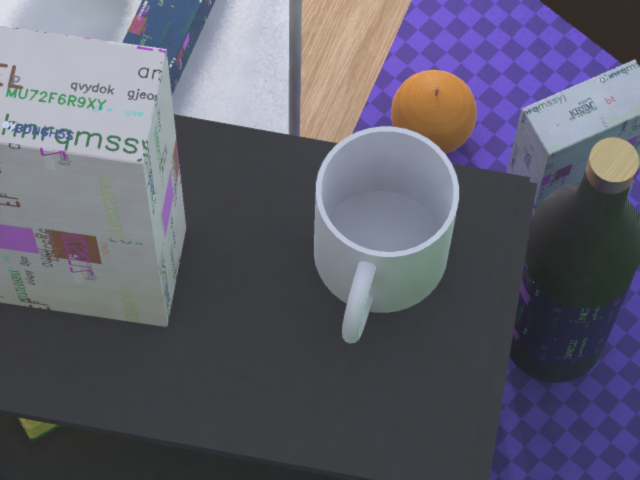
the mug at 383,213 depth (from camera): 121.0cm
distance camera to the bottle at 578,268: 131.1cm
the spot at 116,237 depth value: 106.9cm
sensor-to-spot at 616,312 distance: 139.7cm
farther of the spot at 629,53 and the spot at 396,382: the spot at 629,53
distance the mug at 383,213 to the bottle at 578,268: 16.7cm
